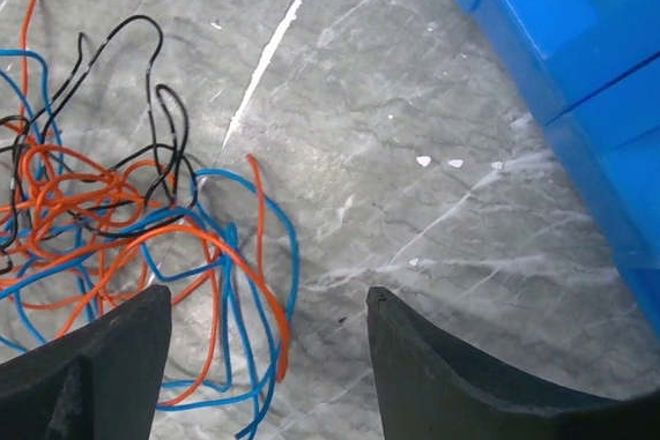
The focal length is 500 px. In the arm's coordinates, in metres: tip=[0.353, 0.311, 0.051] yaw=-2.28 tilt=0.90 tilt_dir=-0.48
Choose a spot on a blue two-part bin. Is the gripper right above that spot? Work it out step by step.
Blue two-part bin: at (628, 39)
Where the gripper would land: (299, 284)
Error right in the picture ≈ 0.085 m
Error up in the picture ≈ 0.057 m
Picture right, in the arm's axes = (cos(yaw), sin(yaw)) = (cos(-2.28), sin(-2.28)) = (-0.651, -0.759)
Picture up, in the arm's axes = (-sin(yaw), cos(yaw)) = (0.759, -0.651)
Move = error right × picture right + error up × picture up = 0.085 × (-0.651, -0.759) + 0.057 × (0.759, -0.651) = (-0.012, -0.102) m
New position = tip + move = (0.353, 0.311) + (-0.012, -0.102) = (0.341, 0.209) m
Distance to move = √((-0.012)² + (-0.102)²) = 0.103 m
Lined up (within 0.02 m)? 0.103 ≥ 0.02, so no
